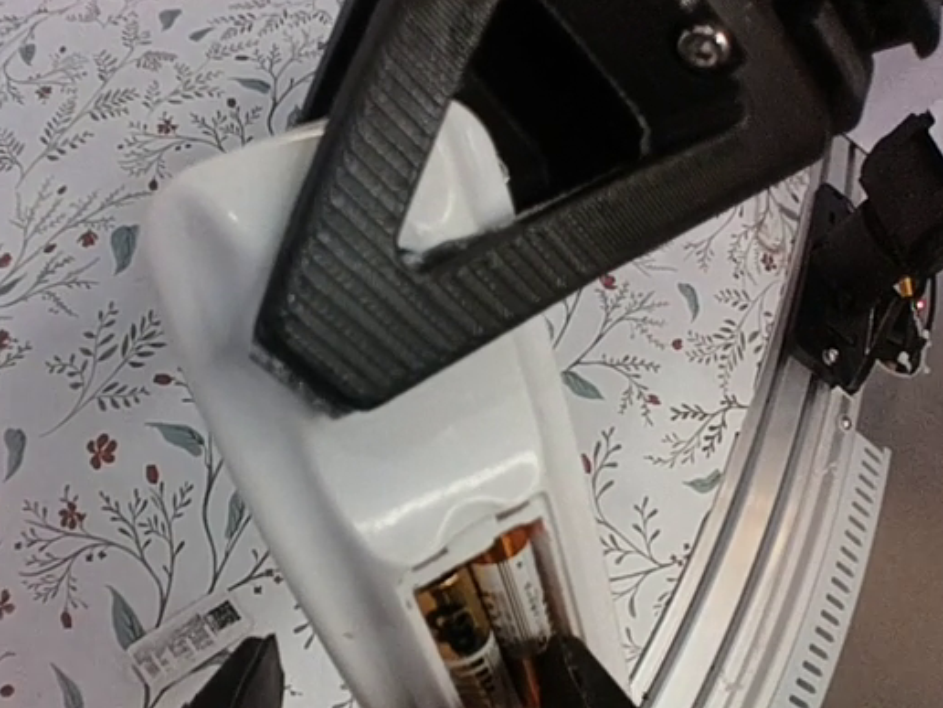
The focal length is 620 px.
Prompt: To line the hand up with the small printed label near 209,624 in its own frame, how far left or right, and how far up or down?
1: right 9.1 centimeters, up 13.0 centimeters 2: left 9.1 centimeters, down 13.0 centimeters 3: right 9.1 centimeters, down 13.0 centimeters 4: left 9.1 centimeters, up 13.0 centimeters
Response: 2: left 9.1 centimeters, down 13.0 centimeters

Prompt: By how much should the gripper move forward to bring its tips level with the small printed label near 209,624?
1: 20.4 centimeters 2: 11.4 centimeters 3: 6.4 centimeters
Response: 2: 11.4 centimeters

